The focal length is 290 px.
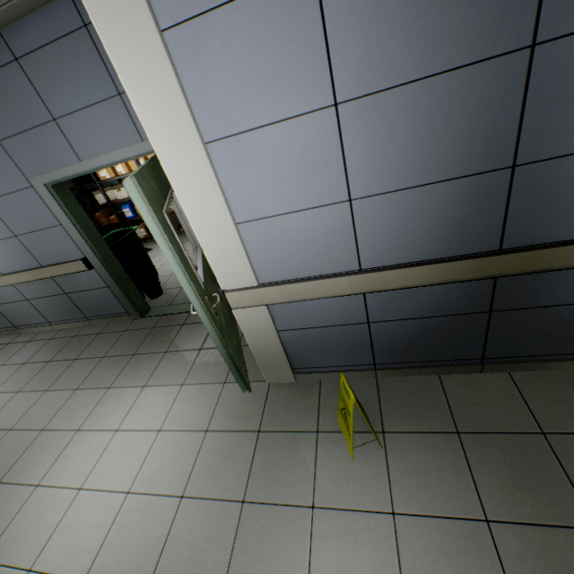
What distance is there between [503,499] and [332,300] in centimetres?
153

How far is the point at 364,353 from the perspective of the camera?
7.89 feet

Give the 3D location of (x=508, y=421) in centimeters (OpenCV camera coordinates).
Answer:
(153, 93, 198)

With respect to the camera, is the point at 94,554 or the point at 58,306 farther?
the point at 58,306

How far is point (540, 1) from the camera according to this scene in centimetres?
111

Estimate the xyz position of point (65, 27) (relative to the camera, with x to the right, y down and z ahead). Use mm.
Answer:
(-1851, -2173, 2402)

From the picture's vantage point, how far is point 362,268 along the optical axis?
75.8 inches

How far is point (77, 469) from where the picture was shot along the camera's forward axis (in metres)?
2.58

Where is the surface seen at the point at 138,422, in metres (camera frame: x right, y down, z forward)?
(-1.46, 1.34, 2.82)

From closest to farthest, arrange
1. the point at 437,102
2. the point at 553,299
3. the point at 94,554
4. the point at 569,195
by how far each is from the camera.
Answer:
1. the point at 437,102
2. the point at 569,195
3. the point at 553,299
4. the point at 94,554

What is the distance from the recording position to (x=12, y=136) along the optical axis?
3029 millimetres

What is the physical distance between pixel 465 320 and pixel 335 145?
1.52 metres

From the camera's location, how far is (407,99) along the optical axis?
4.43ft

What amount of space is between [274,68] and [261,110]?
0.19 meters

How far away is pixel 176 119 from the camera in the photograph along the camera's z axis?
1.52 m

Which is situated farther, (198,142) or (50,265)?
(50,265)

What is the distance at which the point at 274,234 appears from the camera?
187 cm

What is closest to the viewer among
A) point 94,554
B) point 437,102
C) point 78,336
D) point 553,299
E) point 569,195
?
point 437,102

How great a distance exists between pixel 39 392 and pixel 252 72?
173 inches

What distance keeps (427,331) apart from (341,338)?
0.65m

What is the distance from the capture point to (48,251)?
391cm

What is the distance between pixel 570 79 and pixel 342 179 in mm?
1024
